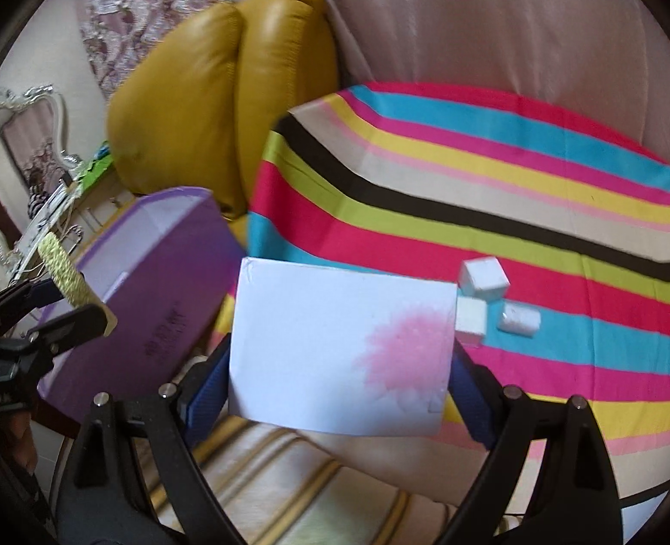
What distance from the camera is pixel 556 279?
0.858 feet

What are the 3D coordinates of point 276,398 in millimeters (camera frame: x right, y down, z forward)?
(-22, 47, 89)

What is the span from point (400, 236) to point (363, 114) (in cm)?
26.4

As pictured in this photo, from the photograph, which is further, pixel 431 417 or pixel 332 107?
pixel 332 107

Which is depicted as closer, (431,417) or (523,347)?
(431,417)

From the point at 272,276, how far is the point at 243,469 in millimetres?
174

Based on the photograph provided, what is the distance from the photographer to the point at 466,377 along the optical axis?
0.082 meters

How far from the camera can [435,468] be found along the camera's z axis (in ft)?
0.601

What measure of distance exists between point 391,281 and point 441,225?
0.994 ft

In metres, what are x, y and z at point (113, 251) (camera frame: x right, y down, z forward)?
(-0.382, -0.033, 0.336)

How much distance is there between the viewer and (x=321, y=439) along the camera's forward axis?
225mm

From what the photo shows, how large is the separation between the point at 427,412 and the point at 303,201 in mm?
321

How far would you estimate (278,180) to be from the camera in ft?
1.052

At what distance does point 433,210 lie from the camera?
0.377 metres

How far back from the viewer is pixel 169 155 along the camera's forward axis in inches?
14.01

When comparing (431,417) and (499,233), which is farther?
(499,233)

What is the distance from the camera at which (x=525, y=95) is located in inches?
12.31
